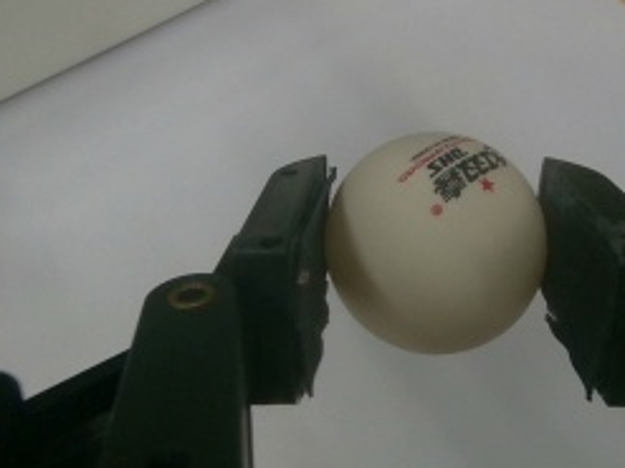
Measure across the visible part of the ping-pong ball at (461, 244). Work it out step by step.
True size ≈ 3.6 cm
Edges: (327, 244), (545, 244)
Size in the image = 545 − 327 = 218 px
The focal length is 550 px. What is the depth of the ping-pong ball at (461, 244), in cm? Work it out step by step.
Depth = focal length × true size ÷ size in the image = 550 × 3.6 ÷ 218 = 9.1 cm
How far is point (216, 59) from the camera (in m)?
0.29
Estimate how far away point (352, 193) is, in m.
0.09
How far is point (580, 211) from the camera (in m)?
0.08
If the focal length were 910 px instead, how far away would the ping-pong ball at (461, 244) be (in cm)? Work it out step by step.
Depth = focal length × true size ÷ size in the image = 910 × 3.6 ÷ 218 = 15.0 cm
